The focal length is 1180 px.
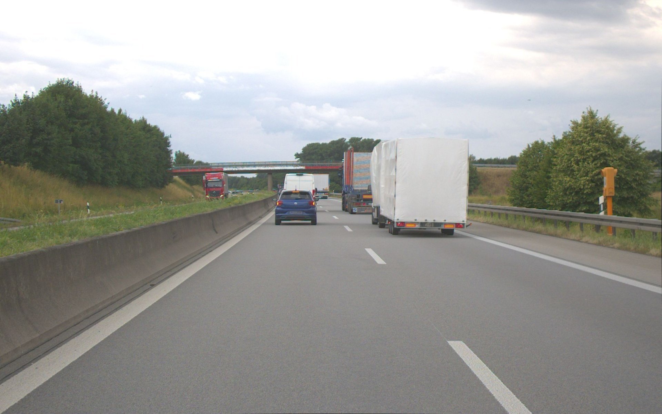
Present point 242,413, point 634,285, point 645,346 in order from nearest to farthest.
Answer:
point 242,413, point 645,346, point 634,285

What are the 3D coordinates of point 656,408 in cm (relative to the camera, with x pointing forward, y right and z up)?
(820, 227, -142)

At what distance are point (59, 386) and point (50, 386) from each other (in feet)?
0.28

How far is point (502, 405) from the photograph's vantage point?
8.35m

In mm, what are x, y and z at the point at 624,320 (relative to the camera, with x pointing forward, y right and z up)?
(13560, 3392, -1343)

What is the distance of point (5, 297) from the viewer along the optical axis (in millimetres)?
10435

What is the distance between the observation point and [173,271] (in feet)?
66.4

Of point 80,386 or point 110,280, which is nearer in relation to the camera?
point 80,386

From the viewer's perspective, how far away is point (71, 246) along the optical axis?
1399 cm

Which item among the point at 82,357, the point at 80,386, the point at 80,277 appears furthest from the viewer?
the point at 80,277

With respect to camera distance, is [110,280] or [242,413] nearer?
[242,413]

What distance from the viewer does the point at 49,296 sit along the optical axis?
39.4 ft

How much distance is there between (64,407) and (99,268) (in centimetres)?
673

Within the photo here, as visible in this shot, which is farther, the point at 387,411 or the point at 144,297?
the point at 144,297

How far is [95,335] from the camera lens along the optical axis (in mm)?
11955

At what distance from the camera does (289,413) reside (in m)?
7.99

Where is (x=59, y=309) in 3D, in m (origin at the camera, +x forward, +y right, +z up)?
(12.11, -2.76, -1.09)

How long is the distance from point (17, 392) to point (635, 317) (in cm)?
799

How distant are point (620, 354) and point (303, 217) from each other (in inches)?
1409

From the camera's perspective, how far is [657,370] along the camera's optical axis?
9.94 metres

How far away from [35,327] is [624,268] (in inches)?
567

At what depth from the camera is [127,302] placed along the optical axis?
15.4 metres

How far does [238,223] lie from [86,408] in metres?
30.7
